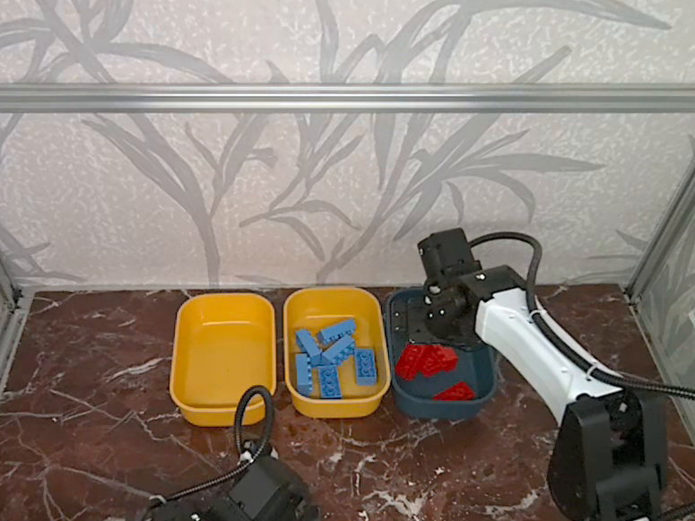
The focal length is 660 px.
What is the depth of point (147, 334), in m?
1.169
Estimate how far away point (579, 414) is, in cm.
59.4
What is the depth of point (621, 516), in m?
0.630
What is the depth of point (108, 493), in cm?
97.4
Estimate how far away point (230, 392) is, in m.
1.075
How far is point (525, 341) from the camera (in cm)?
68.4
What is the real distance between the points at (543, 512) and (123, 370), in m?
0.698
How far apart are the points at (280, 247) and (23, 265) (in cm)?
48.0
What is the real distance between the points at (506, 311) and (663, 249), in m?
0.627
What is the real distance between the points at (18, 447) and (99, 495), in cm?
16.4
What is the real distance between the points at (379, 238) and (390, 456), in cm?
40.7
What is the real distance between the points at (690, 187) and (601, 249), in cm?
18.1
